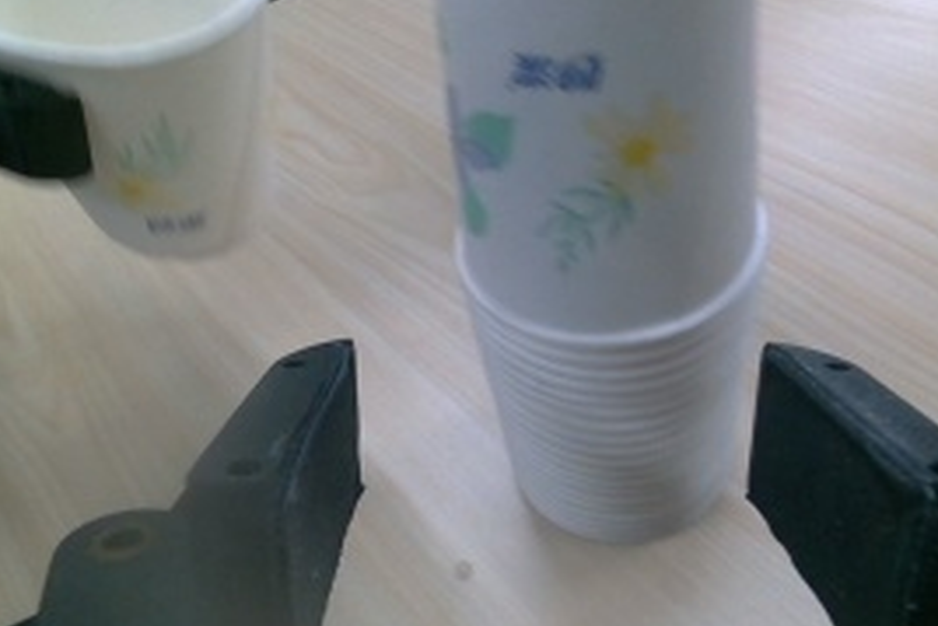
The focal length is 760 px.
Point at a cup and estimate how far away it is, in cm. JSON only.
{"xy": [596, 19], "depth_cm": 11.5}
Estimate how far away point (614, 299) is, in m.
0.15
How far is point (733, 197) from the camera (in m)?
0.15
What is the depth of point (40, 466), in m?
0.30
